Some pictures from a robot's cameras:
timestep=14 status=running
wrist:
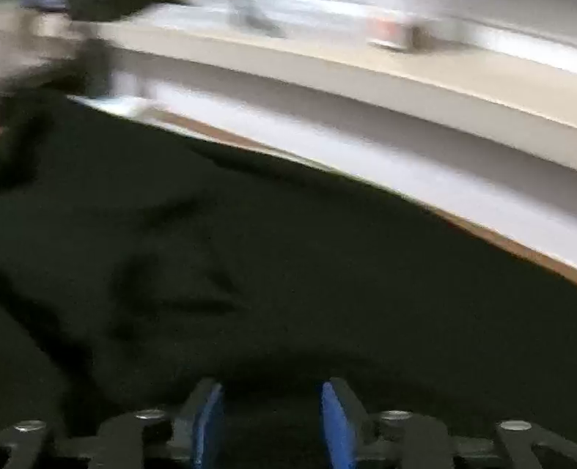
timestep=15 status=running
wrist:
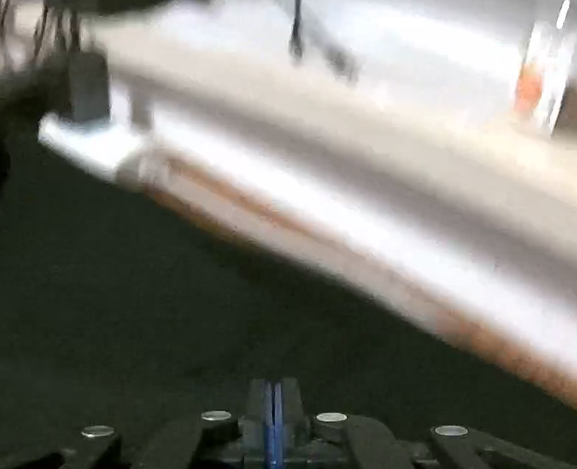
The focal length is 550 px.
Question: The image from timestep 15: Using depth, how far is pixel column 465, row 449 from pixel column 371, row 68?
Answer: 28.5 centimeters

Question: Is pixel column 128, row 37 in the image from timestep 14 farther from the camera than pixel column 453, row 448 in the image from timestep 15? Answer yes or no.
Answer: yes

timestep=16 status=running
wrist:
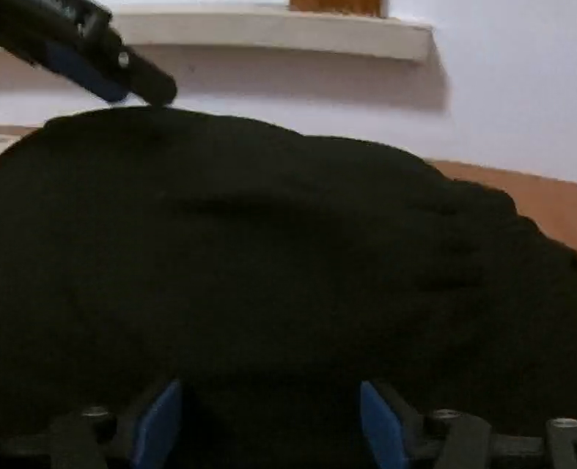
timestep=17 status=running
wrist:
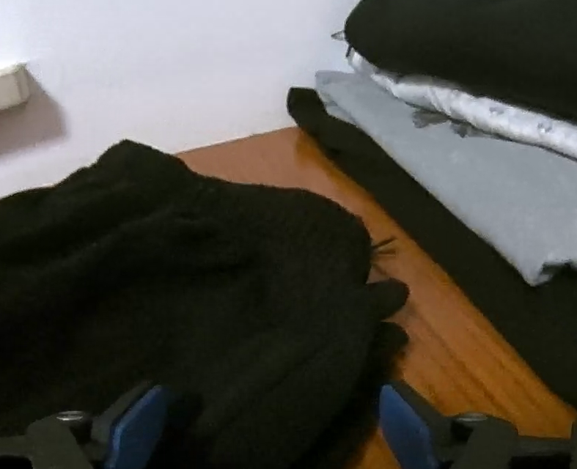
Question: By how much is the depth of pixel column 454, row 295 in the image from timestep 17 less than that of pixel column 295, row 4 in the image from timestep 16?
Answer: 14.8 centimeters

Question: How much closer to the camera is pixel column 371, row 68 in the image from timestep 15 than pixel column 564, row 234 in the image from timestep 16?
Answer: 4.9 centimeters

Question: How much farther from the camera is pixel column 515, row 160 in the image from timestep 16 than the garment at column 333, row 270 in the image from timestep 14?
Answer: 10.9 centimeters

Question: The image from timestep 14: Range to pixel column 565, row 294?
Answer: 31.1 centimeters

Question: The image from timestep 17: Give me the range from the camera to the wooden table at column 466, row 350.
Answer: 23.4 centimeters

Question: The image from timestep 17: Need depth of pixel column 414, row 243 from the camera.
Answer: 30.9 centimeters

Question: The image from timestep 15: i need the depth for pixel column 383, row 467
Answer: 7.5 centimeters

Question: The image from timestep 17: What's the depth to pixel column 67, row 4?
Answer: 39.7 centimeters

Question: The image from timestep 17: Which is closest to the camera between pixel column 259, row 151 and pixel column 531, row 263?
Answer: pixel column 531, row 263

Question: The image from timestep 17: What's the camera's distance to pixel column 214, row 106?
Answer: 47.3 centimeters

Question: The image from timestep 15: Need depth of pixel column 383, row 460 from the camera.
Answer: 7.8 centimeters

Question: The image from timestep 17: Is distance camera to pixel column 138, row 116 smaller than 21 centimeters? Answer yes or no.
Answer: no

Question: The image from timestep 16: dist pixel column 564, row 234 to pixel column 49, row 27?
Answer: 36.2 centimeters

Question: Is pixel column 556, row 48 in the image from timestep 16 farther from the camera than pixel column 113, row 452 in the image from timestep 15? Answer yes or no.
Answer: yes

